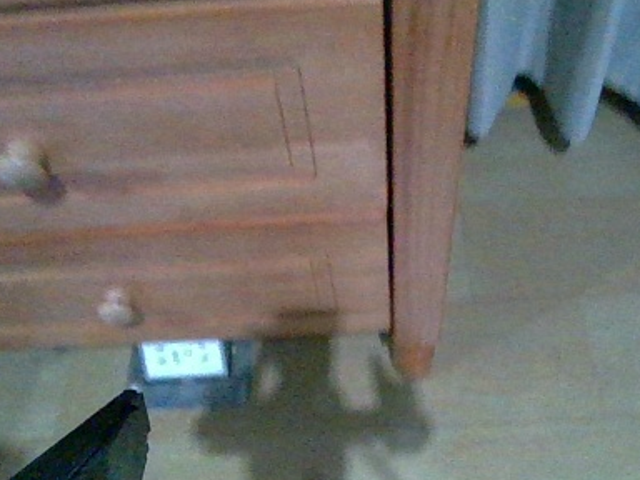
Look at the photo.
Seen from the camera, which is farther off, the drawer @ x=110, y=110 or the spot @ x=184, y=362?
Answer: The spot @ x=184, y=362
What's the camera's distance to the spot at x=209, y=385? Give it in centimetres. Round it.
Answer: 63 centimeters
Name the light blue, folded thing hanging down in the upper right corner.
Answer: It looks like a curtain, with its lower edge hanging just above the floor.
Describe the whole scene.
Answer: A blurry view looks down at a wooden piece of furniture with drawers, standing on a pale floor. A dark object with a bright, whitish panel lies on the floor at its lower edge, and a shadow falls across the floor and the furniture. Light blue fabric hangs at the upper right, and a dark pointed gripper part shows at the lower left.
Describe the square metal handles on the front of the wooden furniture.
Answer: The handles aren't square metal ones; they are small, rounded, pale knobs.
